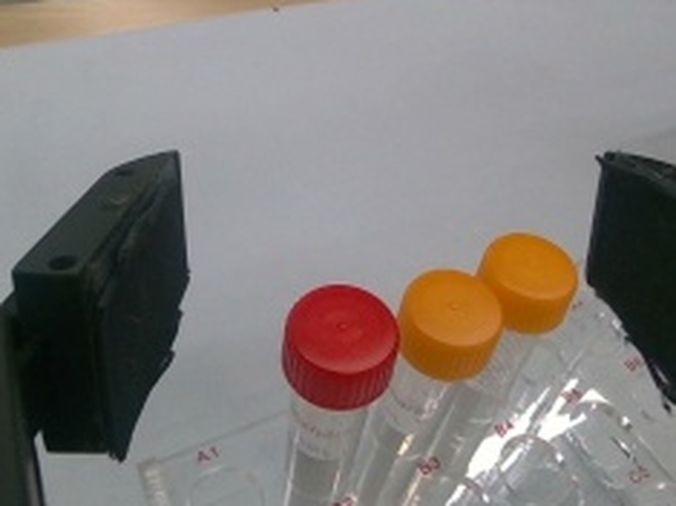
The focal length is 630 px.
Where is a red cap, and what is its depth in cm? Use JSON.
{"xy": [340, 334], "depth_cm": 11.2}
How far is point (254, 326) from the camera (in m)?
0.26
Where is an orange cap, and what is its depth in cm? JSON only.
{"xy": [450, 317], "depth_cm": 12.4}
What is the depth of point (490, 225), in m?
0.32
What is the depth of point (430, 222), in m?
0.32
